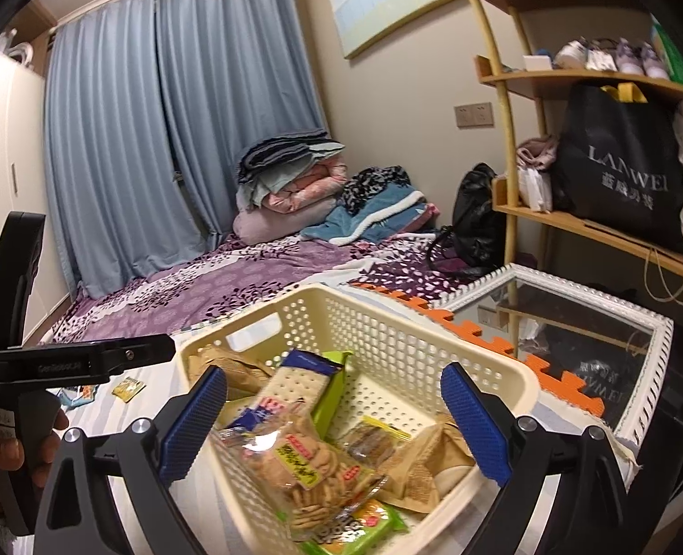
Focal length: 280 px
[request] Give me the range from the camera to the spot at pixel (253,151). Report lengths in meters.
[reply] 1.20 meters.
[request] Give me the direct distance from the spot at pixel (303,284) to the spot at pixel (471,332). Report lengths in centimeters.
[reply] 60 centimeters.
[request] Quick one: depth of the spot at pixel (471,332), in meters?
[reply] 0.36 meters.
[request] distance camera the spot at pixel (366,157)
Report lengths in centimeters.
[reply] 150 centimeters.
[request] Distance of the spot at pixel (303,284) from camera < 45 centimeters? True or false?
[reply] False.
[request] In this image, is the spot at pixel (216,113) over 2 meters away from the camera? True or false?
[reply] False.
